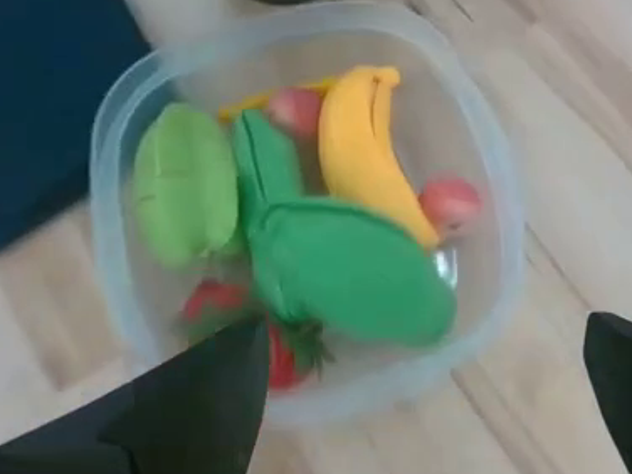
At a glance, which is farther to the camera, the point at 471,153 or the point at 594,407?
the point at 471,153

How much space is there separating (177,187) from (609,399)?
18.9 cm

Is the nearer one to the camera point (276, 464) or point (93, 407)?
point (93, 407)

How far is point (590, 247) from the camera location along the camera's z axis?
0.26 meters

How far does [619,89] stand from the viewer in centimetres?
27.4

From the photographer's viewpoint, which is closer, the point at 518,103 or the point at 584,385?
the point at 584,385

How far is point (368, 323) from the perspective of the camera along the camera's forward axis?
8.14 inches

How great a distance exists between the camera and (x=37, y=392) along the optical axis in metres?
0.27

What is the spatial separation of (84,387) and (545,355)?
0.22 metres

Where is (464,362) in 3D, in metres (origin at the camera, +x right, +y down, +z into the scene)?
(0.070, 0.059, 0.249)

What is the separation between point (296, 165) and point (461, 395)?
13.0cm

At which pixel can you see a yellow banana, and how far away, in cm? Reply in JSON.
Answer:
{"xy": [368, 126], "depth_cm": 24.4}

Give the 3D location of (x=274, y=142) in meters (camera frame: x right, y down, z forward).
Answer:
(-0.018, -0.042, 0.248)

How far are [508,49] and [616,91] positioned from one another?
0.06 metres

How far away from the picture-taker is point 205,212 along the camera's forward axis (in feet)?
0.77

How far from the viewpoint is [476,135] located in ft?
0.91

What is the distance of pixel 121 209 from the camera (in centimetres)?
24.1

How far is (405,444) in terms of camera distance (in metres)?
0.24
